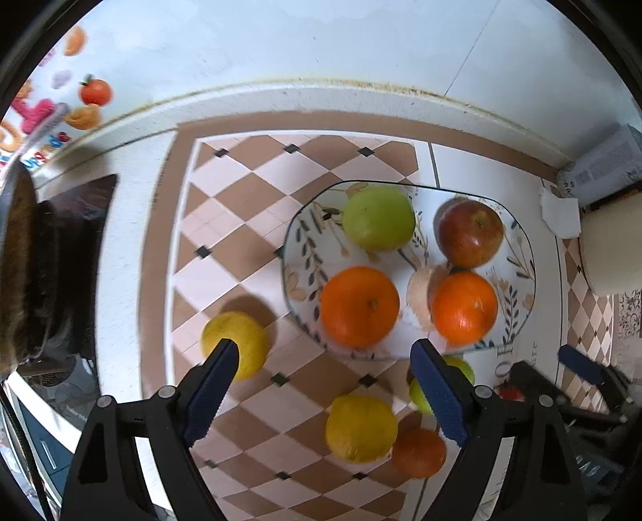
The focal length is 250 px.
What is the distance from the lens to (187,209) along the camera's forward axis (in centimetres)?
23.3

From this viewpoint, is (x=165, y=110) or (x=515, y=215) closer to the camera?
(x=165, y=110)

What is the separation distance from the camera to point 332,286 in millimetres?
175

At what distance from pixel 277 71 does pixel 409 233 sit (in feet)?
0.742

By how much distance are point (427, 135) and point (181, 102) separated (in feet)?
1.028

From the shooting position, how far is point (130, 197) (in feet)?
0.769

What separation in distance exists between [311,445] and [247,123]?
0.369m

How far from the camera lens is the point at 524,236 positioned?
212 mm

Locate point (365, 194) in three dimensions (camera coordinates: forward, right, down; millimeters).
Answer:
(183, 33, -61)

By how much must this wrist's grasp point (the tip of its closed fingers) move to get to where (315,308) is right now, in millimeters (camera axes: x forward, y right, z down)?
(76, -6, -4)

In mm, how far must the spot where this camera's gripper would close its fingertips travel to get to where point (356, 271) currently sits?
64

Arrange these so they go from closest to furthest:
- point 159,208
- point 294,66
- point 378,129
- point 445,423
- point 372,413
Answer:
point 445,423 < point 372,413 < point 294,66 < point 159,208 < point 378,129

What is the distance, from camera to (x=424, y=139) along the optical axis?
25.5 cm

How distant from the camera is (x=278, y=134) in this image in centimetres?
24.9

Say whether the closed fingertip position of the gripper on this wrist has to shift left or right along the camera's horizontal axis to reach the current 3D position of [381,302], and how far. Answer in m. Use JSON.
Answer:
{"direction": "right", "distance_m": 0.042}

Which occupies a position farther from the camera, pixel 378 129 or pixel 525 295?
pixel 378 129

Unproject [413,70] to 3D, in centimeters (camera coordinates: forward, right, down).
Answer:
(18.8, 9.9, -22.3)

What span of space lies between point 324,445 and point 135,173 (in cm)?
40.1

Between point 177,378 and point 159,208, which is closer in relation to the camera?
point 177,378

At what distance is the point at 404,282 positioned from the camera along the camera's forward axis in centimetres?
22.1

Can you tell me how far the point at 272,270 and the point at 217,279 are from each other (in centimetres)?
5.7

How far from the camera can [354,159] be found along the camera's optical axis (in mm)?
247

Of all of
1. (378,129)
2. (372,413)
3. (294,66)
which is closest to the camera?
(372,413)

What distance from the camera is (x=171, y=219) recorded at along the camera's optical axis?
0.231 m

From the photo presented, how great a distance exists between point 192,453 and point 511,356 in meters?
0.392

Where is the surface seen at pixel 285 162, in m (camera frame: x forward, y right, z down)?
(0.244, -0.041, -0.119)

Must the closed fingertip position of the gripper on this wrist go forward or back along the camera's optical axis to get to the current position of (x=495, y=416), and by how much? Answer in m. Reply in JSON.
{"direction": "back", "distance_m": 0.077}
